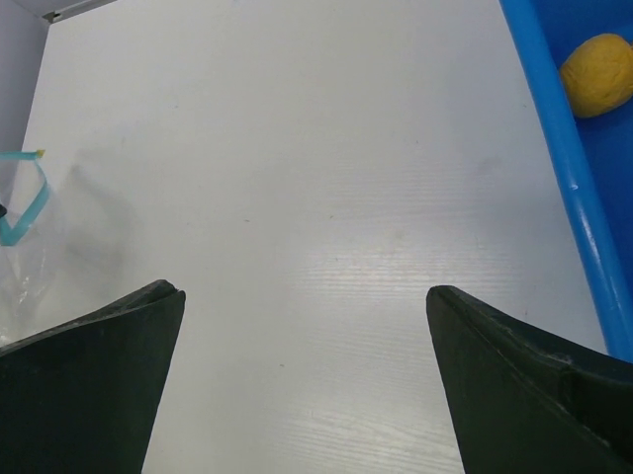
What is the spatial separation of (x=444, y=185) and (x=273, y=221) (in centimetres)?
19.0

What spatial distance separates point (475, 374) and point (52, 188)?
74.5 cm

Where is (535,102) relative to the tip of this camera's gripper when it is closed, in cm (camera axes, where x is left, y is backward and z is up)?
(-14.6, -12.5, 10.5)

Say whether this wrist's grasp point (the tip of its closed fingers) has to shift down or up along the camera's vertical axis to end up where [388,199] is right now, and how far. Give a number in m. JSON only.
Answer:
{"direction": "up", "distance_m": 0.055}

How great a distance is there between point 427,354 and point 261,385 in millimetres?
177

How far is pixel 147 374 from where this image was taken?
0.118 m

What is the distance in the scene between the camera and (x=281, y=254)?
47.0cm

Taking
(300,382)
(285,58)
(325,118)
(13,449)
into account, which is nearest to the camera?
(13,449)

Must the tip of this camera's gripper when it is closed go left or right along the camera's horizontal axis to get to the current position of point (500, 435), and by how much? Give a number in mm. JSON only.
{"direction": "right", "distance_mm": 45}

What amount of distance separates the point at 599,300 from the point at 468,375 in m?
0.169

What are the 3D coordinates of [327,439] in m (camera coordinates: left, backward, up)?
(-0.011, -0.406, -0.194)

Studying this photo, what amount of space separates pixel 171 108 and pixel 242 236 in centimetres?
23.8

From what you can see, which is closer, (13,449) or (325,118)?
(13,449)

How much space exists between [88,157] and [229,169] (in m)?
0.281

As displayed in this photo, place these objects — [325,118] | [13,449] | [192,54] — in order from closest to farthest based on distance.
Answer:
[13,449]
[325,118]
[192,54]

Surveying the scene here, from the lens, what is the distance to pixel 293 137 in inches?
19.56

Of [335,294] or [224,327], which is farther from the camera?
[224,327]

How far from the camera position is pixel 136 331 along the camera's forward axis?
110 millimetres

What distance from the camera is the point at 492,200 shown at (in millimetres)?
389

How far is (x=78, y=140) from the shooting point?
0.675 metres

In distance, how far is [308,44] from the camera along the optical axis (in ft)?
1.693

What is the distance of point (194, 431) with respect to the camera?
47.2cm

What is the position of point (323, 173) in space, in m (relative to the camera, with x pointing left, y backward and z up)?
(-0.008, -0.470, 0.070)

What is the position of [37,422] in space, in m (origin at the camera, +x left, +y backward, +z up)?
(0.047, -0.070, -0.031)

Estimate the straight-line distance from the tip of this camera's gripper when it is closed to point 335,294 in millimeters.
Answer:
288

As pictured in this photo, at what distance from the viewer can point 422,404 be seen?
37.8 cm

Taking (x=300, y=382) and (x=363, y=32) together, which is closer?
(x=300, y=382)
